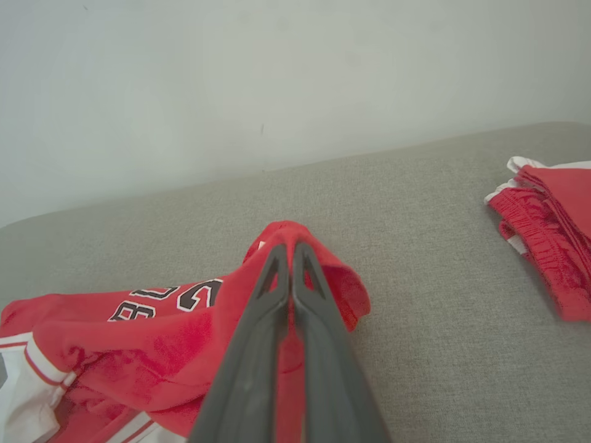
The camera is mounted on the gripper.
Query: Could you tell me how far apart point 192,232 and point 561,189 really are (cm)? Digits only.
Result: 36.9
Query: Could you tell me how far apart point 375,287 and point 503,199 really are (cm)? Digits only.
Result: 13.9
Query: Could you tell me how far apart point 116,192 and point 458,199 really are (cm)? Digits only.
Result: 67.4
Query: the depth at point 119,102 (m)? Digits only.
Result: 0.537
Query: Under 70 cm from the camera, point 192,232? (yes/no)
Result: yes
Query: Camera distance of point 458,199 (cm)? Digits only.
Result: 31.0
